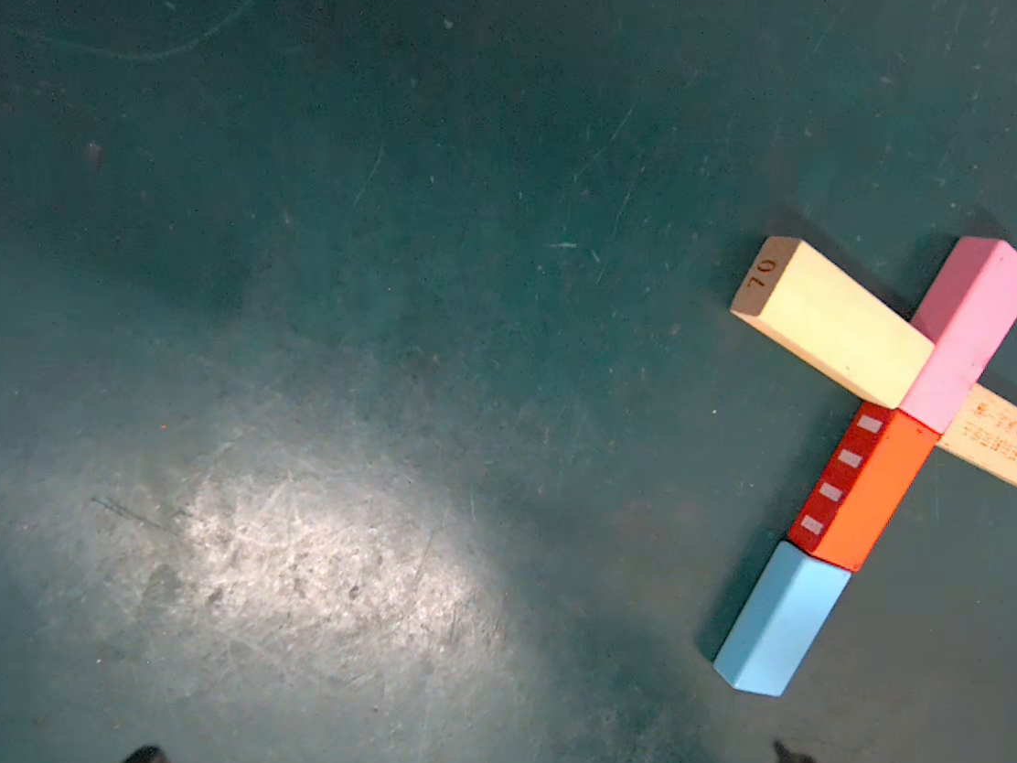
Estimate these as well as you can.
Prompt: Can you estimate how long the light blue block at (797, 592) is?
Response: 5.4 cm

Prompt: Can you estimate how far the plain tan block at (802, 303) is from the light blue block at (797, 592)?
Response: 10.2 cm

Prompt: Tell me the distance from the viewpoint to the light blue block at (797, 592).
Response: 22.8 cm

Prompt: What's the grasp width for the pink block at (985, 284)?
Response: 2.9 cm

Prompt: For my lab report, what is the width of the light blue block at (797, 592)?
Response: 2.9 cm

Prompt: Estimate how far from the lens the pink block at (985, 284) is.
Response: 20.3 cm

